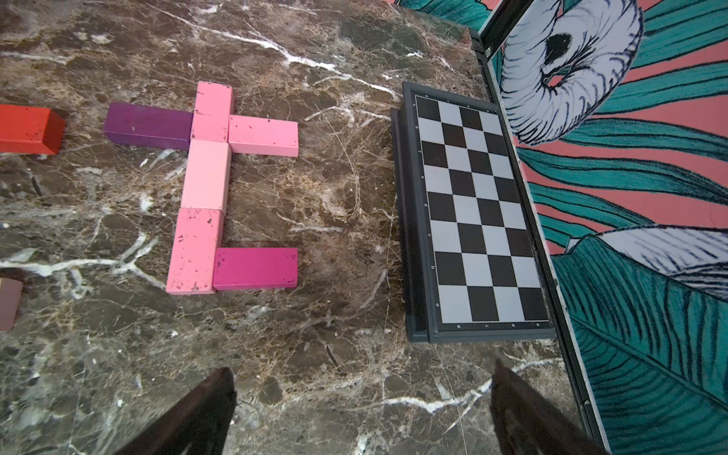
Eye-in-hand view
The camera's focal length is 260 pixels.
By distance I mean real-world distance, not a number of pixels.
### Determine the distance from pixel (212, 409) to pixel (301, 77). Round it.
12 in.

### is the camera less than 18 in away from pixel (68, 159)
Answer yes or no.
Yes.

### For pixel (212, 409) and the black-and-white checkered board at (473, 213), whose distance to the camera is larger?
The black-and-white checkered board at (473, 213).

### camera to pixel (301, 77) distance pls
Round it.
11 in.

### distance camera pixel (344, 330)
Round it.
9 in.

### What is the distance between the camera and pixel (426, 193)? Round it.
9 in.

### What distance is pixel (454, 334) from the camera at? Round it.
8 in.

